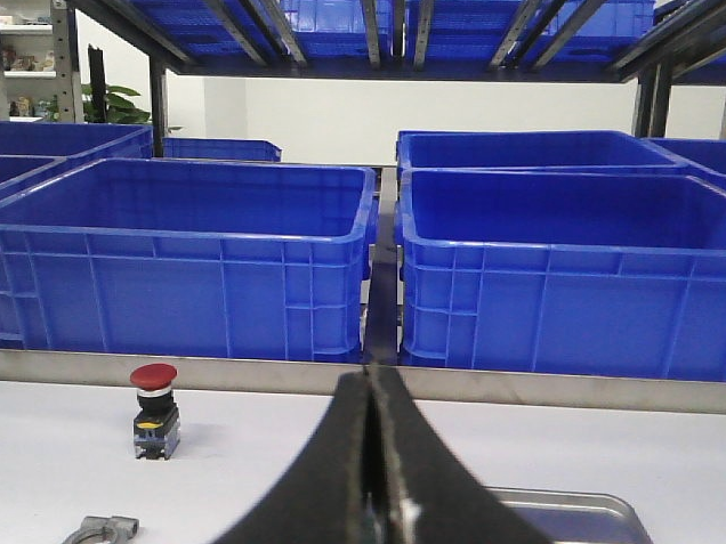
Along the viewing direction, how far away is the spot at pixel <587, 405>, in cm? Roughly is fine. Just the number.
60
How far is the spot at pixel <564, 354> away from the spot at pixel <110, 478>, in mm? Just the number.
442
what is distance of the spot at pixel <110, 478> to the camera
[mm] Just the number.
467
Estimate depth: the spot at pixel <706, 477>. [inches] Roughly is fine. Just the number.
19
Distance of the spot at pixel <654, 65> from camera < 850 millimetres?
no
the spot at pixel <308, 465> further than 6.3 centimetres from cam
yes
